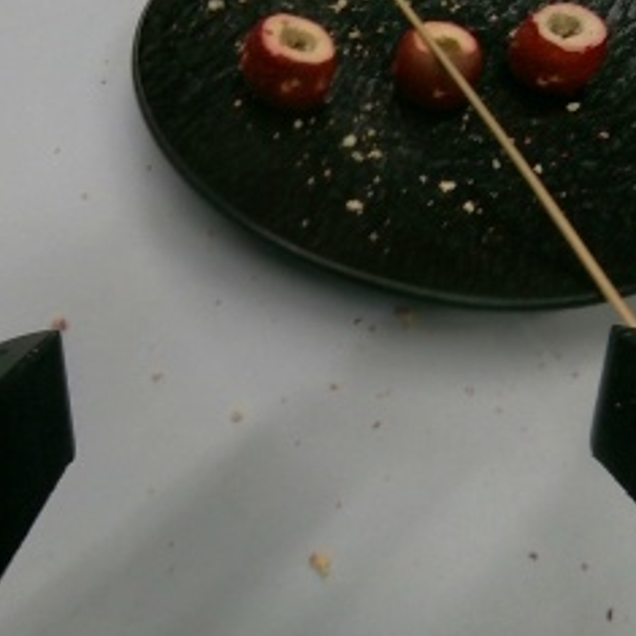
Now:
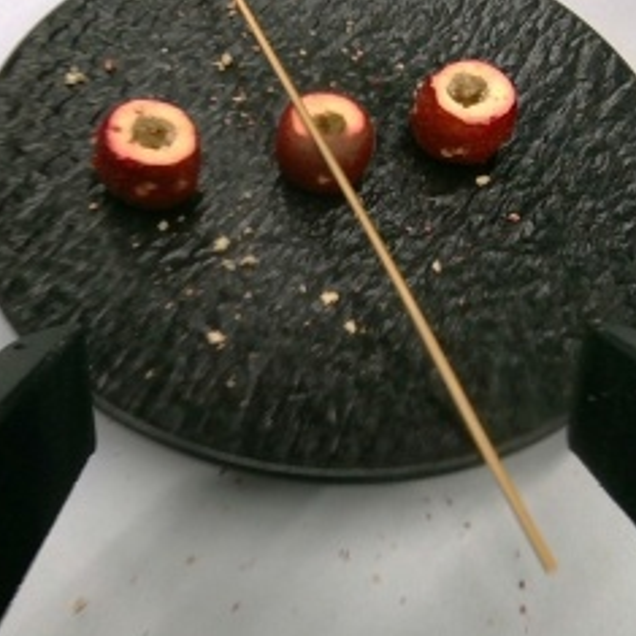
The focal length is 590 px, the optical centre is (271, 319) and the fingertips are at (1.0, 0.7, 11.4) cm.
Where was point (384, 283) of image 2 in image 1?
[495, 178]
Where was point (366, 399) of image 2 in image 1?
[490, 255]
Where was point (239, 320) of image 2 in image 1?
[372, 196]
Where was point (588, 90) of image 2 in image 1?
out of view
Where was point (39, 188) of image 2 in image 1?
[193, 82]
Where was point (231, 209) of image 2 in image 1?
[354, 117]
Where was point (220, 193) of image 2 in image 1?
[343, 105]
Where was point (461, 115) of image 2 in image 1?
[560, 44]
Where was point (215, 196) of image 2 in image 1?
[339, 106]
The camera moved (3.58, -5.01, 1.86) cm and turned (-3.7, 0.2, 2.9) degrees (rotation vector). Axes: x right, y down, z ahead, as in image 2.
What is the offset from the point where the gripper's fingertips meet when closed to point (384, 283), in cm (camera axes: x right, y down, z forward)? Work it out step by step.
Match in image 1: (495, 178)
Lens distortion: small
Corrected for the turn = (495, 178) rotated by (3.7, -0.2, -2.9) degrees = (488, 126)
Shift in y = 126 - 283 = -157 px
Pixels from centre = 126 - 319 = -193 px
Depth = (focal length * move down - pixels from centre * move ahead) / shift = (590 * (-5.01) - (-193) * 1.86) / (-157) = (-2955.9 - (-358.98)) / (-157) = -2596.92 / (-157) = 16.5 cm
Right of the camera = (x - centre x) * depth / focal length = (384 - 271) * 16.5 / 590 = 3.2 cm
Down from the camera = (y - centre y) * depth / focal length = (283 - 319) * 16.5 / 590 = -1.0 cm
From the fingertips = (right, down, depth) - fingertips = (3.2, -1.0, 16.5) - (1.0, 0.7, 11.4) = (2.2, -1.7, 5.1) cm
Between the fingers? no
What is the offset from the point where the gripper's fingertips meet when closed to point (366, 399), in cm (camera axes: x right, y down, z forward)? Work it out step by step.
Match in image 1: (490, 255)
Lens distortion: small
Corrected for the turn = (490, 255) rotated by (3.7, -0.2, -2.9) degrees = (485, 205)
Shift in y = 205 - 399 = -194 px
Pixels from centre = 205 - 319 = -114 px
Depth = (focal length * move down - pixels from centre * move ahead) / shift = (590 * (-5.01) - (-114) * 1.86) / (-194) = (-2955.9 - (-212.04)) / (-194) = -2743.86 / (-194) = 14.1 cm
Right of the camera = (x - centre x) * depth / focal length = (366 - 271) * 14.1 / 590 = 2.3 cm
Down from the camera = (y - centre y) * depth / focal length = (399 - 319) * 14.1 / 590 = 1.9 cm
From the fingertips = (right, down, depth) - fingertips = (2.3, 1.9, 14.1) - (1.0, 0.7, 11.4) = (1.3, 1.2, 2.7) cm
Between the fingers? no
